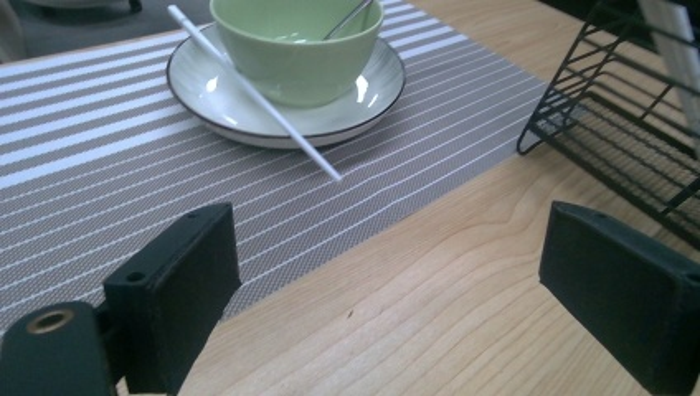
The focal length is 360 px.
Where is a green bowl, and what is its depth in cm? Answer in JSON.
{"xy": [302, 70], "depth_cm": 23.3}
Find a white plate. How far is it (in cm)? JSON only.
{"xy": [210, 93], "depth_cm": 28.2}
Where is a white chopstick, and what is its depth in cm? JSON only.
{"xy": [205, 45], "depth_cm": 27.8}
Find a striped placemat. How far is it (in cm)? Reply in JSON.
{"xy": [114, 162], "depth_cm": 24.1}
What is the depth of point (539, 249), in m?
0.222
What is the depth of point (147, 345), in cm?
6.1
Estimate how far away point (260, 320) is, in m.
0.181
